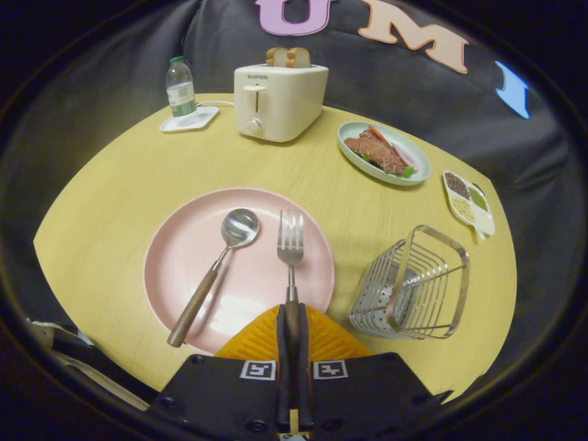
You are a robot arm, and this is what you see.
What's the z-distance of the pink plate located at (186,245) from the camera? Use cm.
About 21.9 cm.

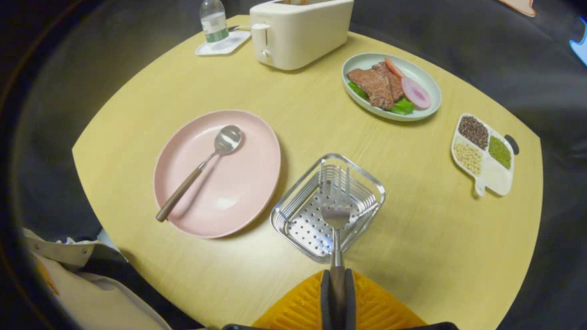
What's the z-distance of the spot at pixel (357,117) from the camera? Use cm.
About 35.0 cm.

